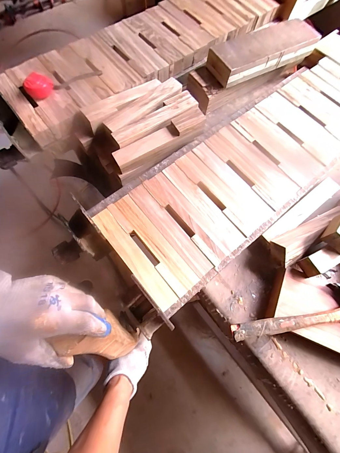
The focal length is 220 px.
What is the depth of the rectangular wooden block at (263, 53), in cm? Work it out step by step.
Endpoints: (209, 71), (317, 31)
True span ≈ 34.8 cm
Apparent span = √((317 − 209)² + (71 − 31)²) = 115 px
Distance from the camera = focal length × true span / apparent span = 220 × 34.8 / 115 = 66.6 cm
